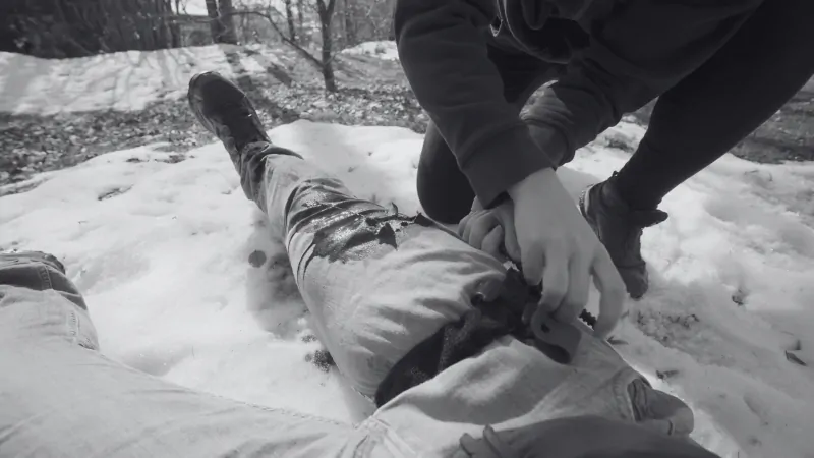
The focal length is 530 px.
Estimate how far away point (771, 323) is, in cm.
91.0
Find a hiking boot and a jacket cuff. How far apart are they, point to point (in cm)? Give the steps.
Hiking boot: pixel (233, 126), depth ≈ 115.2 cm
Jacket cuff: pixel (503, 164), depth ≈ 58.2 cm
Gap across the image ≈ 50.4 cm
Depth gap = 115.2 − 58.2 = 57.0 cm
Straight-line distance = √(gap across the image² + depth gap²) = √(50.4² + 57.0²) = 76.1 cm
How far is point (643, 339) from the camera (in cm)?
86.7
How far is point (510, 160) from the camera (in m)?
0.579
